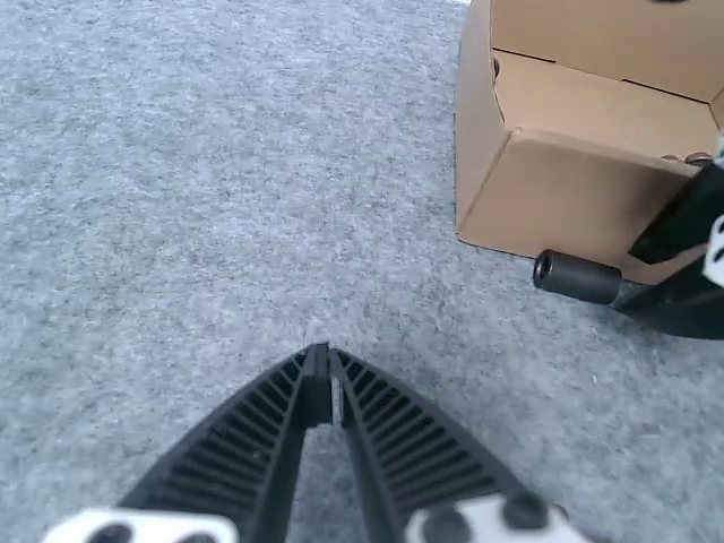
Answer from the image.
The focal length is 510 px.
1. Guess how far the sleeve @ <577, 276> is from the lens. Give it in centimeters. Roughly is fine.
The camera is 23 centimeters from the sleeve @ <577, 276>.
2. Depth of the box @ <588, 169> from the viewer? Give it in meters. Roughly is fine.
I'd estimate 0.20 meters.
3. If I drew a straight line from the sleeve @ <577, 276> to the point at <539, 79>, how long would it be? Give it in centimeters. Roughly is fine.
Just about 17 centimeters.
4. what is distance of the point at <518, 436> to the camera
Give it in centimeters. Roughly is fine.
The camera is 19 centimeters from the point at <518, 436>.
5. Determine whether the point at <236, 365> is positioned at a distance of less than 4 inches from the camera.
nope
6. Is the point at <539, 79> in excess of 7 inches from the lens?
yep
